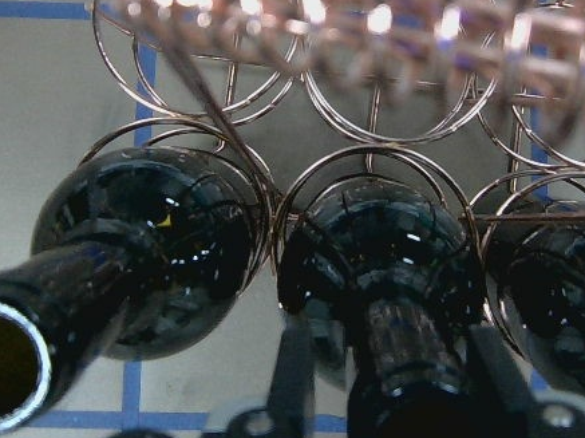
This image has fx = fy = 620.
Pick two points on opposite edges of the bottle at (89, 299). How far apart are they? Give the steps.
Actual span ≈ 5.5 cm
Opposite edges: (44, 204), (116, 357)
Apparent span = sqrt((116 - 44)^2 + (357 - 204)^2) = 169 px
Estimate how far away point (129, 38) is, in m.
0.369
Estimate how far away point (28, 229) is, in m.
0.361
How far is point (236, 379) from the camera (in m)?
0.359
